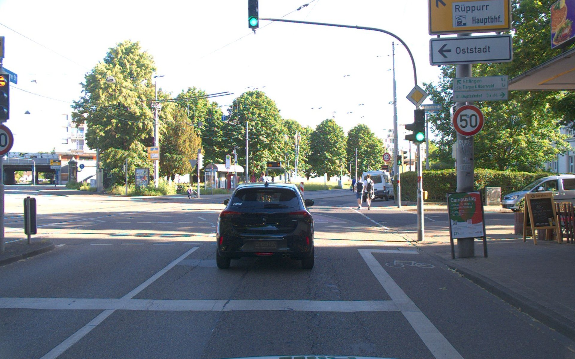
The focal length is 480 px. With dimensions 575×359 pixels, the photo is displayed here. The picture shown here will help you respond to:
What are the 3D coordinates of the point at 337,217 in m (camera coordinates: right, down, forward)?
(1.86, 1.60, 19.96)

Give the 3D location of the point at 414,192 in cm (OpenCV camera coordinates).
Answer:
(740, 90, 2939)

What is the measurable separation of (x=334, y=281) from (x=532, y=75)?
546 cm

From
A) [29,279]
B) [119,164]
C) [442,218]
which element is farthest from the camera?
[119,164]

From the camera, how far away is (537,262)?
324 inches

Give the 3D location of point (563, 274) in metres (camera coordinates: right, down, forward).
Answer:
(3.99, 1.38, 7.11)

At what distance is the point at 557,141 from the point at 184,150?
37491 mm

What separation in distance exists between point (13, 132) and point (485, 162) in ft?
101

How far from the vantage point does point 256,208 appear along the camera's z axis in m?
7.82

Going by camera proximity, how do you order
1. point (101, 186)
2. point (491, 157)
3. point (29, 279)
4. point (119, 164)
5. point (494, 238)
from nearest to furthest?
point (29, 279), point (494, 238), point (491, 157), point (119, 164), point (101, 186)

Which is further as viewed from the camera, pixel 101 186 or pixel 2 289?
pixel 101 186

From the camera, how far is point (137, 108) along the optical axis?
1937 inches

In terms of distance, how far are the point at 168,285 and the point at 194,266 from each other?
1.54 m

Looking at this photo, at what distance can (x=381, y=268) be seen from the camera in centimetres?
848

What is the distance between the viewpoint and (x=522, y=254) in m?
9.32

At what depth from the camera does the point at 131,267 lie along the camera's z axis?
27.3 feet

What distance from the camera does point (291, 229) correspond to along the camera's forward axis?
7.84 m

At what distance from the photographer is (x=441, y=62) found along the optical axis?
9446 mm

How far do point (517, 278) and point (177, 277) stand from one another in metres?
5.07

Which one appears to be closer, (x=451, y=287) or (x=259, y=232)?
(x=451, y=287)

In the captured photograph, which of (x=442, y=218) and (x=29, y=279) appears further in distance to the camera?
(x=442, y=218)

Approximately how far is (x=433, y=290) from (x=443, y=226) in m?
9.87

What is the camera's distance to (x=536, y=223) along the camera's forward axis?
1101 cm
